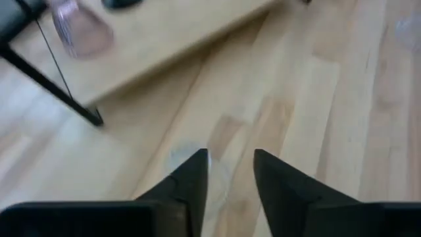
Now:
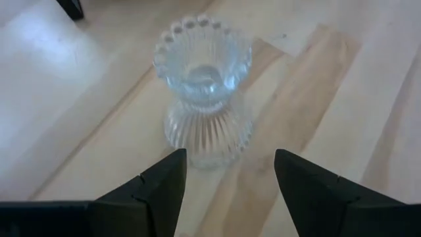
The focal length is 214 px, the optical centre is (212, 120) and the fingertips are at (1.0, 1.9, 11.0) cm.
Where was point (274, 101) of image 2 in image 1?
[242, 159]
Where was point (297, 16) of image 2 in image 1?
[248, 92]
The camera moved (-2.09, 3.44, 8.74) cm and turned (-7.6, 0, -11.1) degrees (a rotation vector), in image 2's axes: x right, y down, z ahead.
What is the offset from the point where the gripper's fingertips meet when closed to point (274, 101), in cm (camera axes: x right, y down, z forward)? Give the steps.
In image 1: (242, 159)
Lens distortion: small
Without the rotation = (242, 159) rotated by (7.6, 0, 11.1) degrees = (236, 135)
Parallax in x = 236 − 274 = -38 px
Pixels from centre = 236 − 212 = 24 px
Depth = (focal length × move right − pixels from centre × move ahead) / parallax = (214 × (-2.09) − 24 × 8.74) / (-38) = (-447.26 − 209.76) / (-38) = -657.02 / (-38) = 17.3 cm
Right of the camera = (x − centre x) × depth / focal length = (274 − 212) × 17.3 / 214 = 5.0 cm
Down from the camera = (y − centre y) × depth / focal length = (101 − 120) × 17.3 / 214 = -1.5 cm
From the fingertips = (right, down, depth) − fingertips = (5.0, -1.5, 17.3) − (1.0, 1.9, 11.0) = (4.0, -3.4, 6.3) cm
Between the fingers? no
